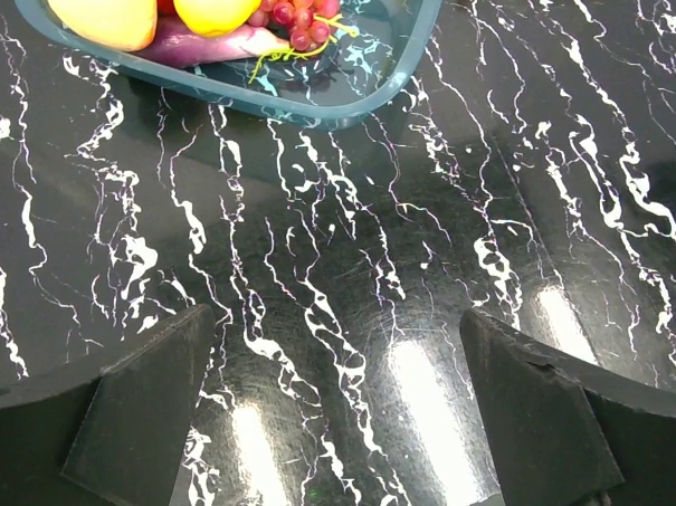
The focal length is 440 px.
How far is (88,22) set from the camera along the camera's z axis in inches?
13.72

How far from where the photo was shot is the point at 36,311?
0.376m

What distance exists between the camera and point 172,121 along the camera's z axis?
1.405 ft

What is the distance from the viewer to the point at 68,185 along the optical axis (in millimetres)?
408

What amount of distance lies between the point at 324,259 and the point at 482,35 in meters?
0.297

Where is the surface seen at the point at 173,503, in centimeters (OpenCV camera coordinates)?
(-13.0, 19.8, 33.8)

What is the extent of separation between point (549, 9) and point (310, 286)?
1.310 feet

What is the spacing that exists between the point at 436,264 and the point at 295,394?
0.168 meters

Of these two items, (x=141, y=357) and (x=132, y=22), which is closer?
(x=141, y=357)

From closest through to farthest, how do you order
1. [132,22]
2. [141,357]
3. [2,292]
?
[141,357] < [132,22] < [2,292]

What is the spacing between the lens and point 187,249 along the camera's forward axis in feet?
1.290

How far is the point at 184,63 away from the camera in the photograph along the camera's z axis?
414 mm

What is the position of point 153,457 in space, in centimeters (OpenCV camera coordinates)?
(-4.5, 5.0, 10.4)

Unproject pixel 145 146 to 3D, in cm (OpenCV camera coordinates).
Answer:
(-18.5, -10.2, 42.0)

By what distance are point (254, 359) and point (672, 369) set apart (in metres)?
0.363

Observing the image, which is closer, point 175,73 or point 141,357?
point 141,357

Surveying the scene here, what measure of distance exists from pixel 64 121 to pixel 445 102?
0.376m

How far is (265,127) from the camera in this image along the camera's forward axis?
16.83 inches

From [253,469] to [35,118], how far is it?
389mm

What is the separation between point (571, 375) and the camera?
8.6 cm

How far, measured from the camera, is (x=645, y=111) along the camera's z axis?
0.440 meters

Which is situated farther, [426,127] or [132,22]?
[426,127]

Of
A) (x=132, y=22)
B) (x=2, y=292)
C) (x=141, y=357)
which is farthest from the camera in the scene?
(x=2, y=292)
